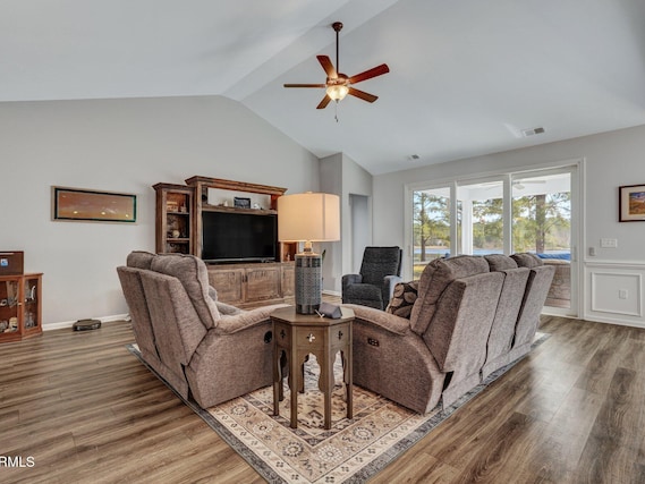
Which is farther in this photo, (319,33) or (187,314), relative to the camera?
(319,33)

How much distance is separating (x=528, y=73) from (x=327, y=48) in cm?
232

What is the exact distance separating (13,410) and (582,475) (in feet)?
10.4

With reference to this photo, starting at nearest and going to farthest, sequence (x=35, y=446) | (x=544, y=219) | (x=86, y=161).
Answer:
(x=35, y=446)
(x=86, y=161)
(x=544, y=219)

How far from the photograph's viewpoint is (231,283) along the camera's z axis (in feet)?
17.0

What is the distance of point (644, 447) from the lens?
184cm

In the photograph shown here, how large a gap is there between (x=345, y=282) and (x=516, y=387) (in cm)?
256

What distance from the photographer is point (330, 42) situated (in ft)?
13.1

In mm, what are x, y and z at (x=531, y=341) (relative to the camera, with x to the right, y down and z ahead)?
(2052, 987, 3423)

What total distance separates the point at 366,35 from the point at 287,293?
400cm

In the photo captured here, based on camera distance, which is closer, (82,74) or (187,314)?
(187,314)

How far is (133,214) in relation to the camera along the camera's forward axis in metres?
4.65

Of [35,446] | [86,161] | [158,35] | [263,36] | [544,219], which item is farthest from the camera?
[544,219]

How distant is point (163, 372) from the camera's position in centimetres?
249

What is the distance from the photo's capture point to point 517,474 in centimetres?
160

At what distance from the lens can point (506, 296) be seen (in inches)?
98.3

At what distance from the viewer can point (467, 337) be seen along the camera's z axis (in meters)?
2.12

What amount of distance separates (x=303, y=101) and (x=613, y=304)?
5239 millimetres

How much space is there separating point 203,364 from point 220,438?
0.43 m

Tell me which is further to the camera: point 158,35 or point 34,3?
point 158,35

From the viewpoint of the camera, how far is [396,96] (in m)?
4.79

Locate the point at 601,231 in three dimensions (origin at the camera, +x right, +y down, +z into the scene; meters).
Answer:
(3.78, -0.14, 4.76)

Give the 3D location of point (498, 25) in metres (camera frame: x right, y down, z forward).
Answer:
(1.74, -2.15, 3.43)
